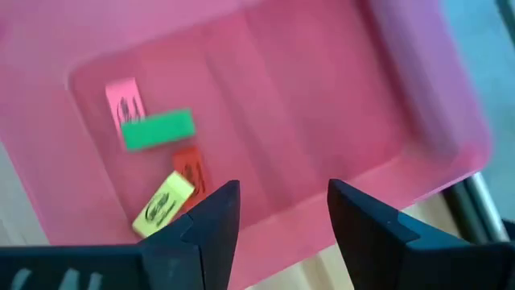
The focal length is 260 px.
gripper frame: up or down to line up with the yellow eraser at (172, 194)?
down
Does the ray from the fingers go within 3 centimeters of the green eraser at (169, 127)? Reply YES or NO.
NO
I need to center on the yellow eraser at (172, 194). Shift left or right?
left
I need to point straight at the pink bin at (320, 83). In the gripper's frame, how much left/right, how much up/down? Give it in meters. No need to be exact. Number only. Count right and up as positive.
[+0.04, +0.03]
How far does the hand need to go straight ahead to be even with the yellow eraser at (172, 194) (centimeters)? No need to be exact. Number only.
7
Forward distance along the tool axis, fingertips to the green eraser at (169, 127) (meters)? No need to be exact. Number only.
0.09
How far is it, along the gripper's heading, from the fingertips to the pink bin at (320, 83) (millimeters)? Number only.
129
